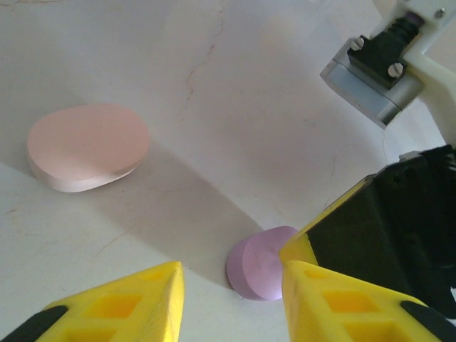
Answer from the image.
What's the grasp width for the pink case at (86, 146)? About 6 centimetres.
Where along the depth axis is the pink case at (86, 146), counting from the camera? About 14 centimetres.
